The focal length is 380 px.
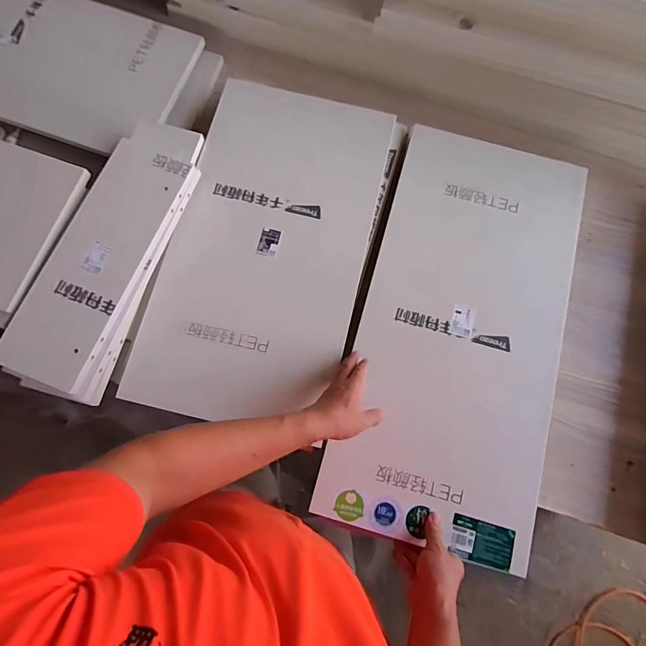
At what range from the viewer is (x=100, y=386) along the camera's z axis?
650 mm

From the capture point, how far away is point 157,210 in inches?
26.72

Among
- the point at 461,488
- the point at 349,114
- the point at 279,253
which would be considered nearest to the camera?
the point at 461,488

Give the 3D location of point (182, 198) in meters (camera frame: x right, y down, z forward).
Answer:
(-0.260, -0.230, 0.709)

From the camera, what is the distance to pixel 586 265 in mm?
837

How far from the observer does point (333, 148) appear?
0.804 metres

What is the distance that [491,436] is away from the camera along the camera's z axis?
672mm

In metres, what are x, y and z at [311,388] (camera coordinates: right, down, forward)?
(-0.021, 0.117, 0.683)

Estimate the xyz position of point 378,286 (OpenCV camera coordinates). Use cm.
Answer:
(10.5, -7.0, 72.6)

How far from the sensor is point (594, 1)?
0.873 meters

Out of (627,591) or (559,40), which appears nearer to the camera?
(559,40)

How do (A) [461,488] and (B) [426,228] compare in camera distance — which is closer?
(A) [461,488]

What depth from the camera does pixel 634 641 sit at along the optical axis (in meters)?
1.295

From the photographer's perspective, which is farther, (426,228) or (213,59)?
(213,59)

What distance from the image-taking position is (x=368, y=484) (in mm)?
647

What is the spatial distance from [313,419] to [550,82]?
3.485ft

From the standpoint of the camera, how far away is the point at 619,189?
36.90 inches

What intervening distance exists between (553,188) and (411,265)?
0.329 metres

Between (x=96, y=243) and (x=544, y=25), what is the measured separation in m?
1.116

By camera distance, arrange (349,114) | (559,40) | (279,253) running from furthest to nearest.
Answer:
(559,40)
(349,114)
(279,253)

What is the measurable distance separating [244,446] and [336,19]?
3.375 ft

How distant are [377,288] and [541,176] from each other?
0.409 m

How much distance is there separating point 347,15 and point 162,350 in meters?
0.916
